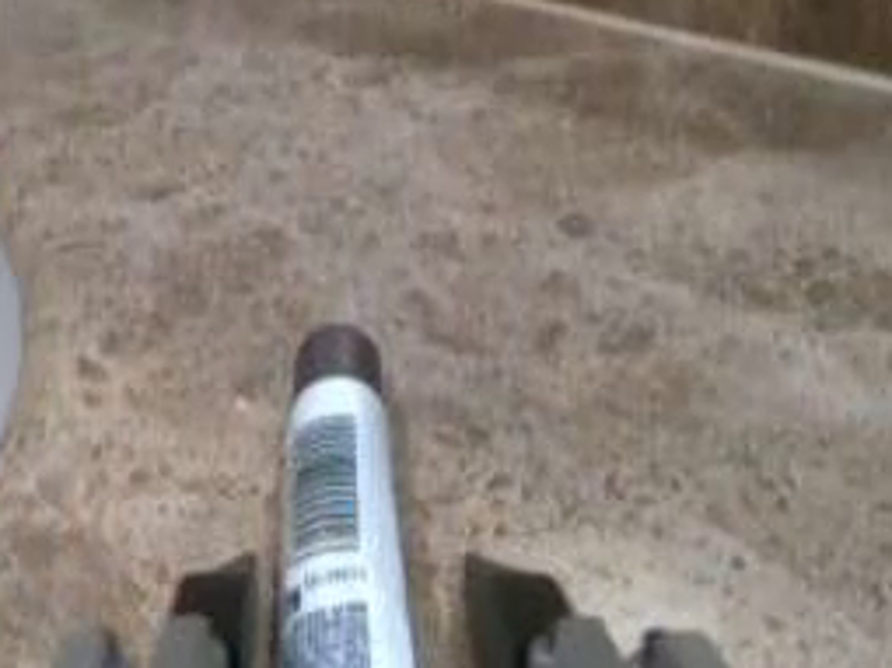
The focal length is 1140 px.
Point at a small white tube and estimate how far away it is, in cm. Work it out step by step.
Pixel: (334, 470)
Endpoints: (281, 533), (400, 533)
Span in pixels = 400 - 281 = 119 px
Actual span ≈ 2.3 cm
Distance = focal length · actual span / span in pixels = 1140 · 2.3 / 119 = 22.0 cm
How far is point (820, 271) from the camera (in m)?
0.292
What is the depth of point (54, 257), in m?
0.319
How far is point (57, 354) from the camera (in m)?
0.290
